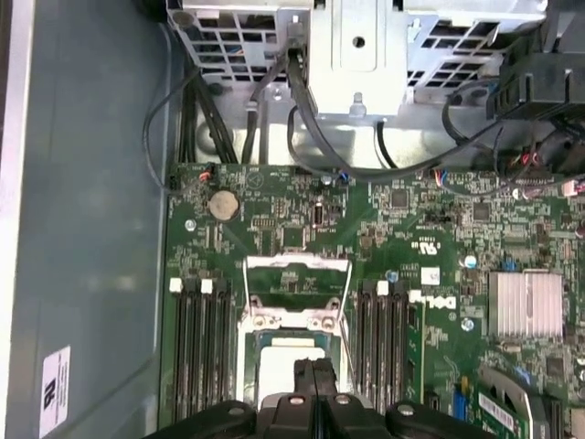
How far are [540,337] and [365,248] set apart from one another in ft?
0.45

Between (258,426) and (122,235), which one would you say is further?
(122,235)

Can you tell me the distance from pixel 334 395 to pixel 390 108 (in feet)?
0.43

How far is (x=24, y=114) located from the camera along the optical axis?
107 mm

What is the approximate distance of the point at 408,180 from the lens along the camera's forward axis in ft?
0.84

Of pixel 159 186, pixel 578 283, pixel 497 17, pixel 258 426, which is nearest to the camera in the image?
pixel 258 426

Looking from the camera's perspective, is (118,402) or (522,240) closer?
(118,402)

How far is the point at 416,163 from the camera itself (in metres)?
0.27

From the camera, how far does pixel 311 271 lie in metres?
0.25

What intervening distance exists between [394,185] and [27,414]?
0.754 ft

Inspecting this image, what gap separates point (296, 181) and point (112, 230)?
4.89 inches

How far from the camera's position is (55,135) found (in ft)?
0.42

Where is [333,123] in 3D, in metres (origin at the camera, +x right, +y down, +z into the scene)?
(0.032, -0.074, 0.272)

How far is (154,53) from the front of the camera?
0.23 meters

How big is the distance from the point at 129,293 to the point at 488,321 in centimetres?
23.5

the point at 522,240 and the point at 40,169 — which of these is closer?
the point at 40,169

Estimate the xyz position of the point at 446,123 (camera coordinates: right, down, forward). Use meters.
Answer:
(0.105, -0.068, 0.244)

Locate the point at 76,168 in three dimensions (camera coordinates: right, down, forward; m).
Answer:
(-0.085, -0.022, 0.143)

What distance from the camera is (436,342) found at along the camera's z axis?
24.9 cm

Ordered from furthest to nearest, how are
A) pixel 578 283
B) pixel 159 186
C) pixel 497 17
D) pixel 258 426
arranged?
1. pixel 578 283
2. pixel 159 186
3. pixel 497 17
4. pixel 258 426

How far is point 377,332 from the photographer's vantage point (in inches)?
9.67

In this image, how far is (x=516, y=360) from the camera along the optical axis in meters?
0.25

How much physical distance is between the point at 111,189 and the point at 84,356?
0.08 metres
